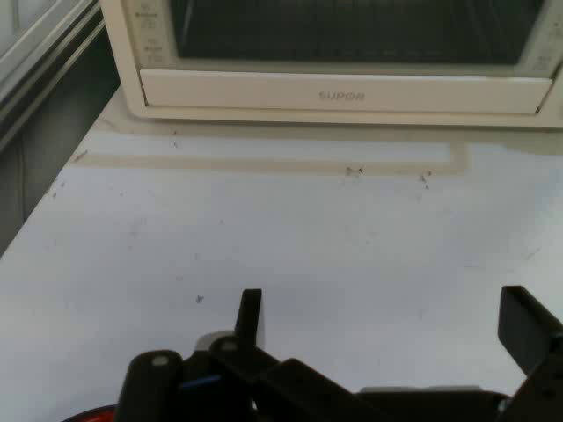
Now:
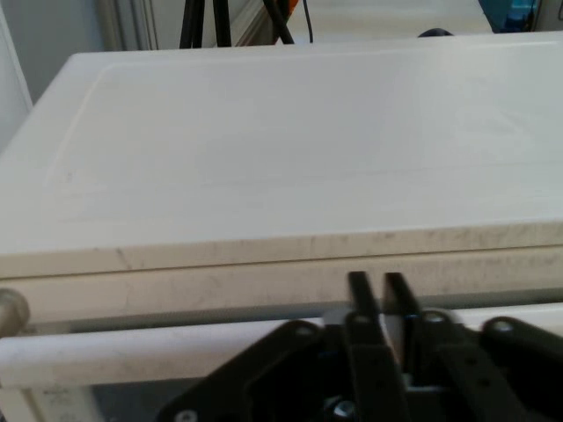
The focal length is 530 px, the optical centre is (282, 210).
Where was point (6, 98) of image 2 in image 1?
out of view
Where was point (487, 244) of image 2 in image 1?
out of view
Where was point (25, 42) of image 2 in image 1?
out of view
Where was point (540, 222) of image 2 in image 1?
out of view
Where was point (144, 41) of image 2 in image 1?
out of view
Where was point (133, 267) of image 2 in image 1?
out of view
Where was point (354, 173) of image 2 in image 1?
out of view
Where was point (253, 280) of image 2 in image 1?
out of view
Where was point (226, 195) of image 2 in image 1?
out of view
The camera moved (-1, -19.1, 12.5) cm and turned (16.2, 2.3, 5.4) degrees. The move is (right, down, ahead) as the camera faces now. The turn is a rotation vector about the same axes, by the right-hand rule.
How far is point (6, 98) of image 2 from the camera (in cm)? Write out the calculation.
Match in image 1: out of view, so can't triangulate
Estimated depth ≈ 74.7 cm
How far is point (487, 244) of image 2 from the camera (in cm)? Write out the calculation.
Match in image 1: out of view, so can't triangulate
Estimated depth ≈ 28.2 cm
